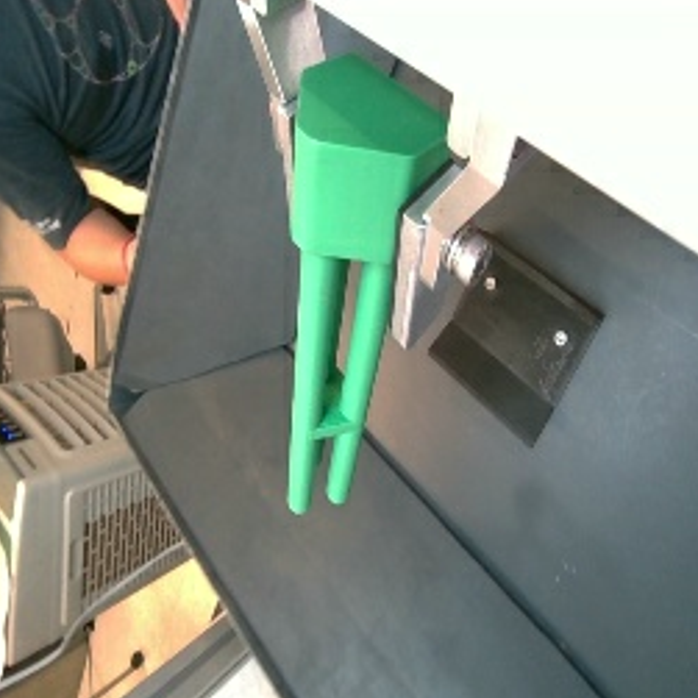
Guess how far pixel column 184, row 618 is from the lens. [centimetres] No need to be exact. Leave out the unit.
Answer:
203
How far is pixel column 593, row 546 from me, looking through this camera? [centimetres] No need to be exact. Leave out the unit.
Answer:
41
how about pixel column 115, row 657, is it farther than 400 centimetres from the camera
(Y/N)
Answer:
N
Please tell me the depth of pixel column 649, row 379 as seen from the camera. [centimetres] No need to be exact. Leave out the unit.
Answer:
37
